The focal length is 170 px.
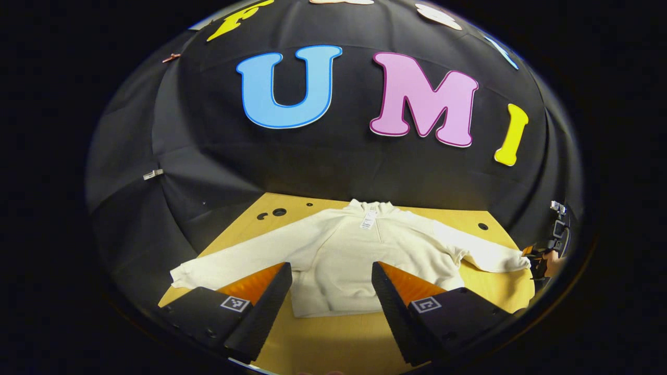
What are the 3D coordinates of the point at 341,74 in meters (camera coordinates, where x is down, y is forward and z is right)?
(-0.357, 0.348, 0.020)

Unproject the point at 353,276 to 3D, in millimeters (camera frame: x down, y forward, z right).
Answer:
(229, 345, 45)

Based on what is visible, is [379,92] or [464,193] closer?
[379,92]

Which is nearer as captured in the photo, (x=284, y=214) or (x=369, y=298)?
(x=369, y=298)

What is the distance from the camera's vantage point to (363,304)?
0.867 feet

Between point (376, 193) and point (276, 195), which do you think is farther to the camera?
point (276, 195)

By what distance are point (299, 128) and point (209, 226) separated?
676 millimetres

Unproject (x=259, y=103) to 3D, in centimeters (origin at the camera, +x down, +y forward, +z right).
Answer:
(-30.9, 41.4, -23.1)

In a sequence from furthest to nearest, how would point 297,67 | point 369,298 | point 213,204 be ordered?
point 213,204 → point 297,67 → point 369,298

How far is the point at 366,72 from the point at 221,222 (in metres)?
0.913

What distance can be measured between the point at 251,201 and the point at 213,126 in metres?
0.440

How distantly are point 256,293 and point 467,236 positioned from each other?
611mm

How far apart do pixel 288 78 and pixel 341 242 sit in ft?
1.864

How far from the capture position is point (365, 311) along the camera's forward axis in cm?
25.0

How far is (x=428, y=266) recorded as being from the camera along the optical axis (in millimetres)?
344

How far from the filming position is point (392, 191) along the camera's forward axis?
59.3 centimetres

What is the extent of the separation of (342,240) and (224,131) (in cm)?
61.5

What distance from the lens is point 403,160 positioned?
1.626ft

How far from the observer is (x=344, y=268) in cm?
36.9

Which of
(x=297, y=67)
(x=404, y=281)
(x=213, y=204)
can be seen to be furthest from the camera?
(x=213, y=204)

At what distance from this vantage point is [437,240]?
42.0cm

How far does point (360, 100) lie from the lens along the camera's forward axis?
0.390m

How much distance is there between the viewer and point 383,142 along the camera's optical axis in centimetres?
46.6
